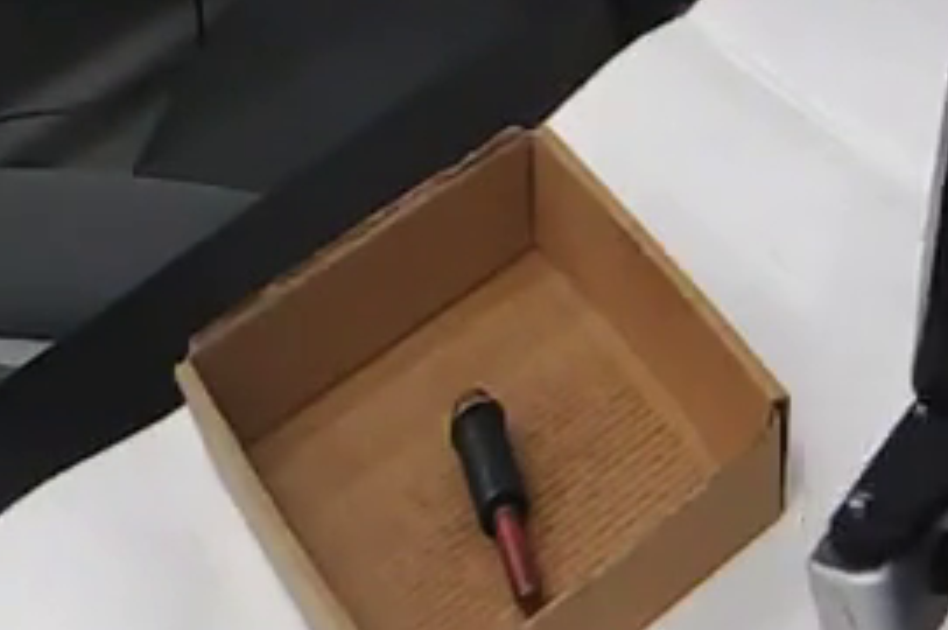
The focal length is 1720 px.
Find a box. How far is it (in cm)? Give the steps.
Pixel: (606, 614)
Endpoints: (289, 587), (712, 301)
Span in pixels = √((712 - 289)² + (587 - 301)²) = 511 px
Actual span ≈ 14.6 cm
Depth = focal length · actual span / span in pixels = 1720 · 14.6 / 511 = 49.1 cm
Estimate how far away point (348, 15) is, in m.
1.113
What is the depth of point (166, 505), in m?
0.536
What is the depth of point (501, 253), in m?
0.578
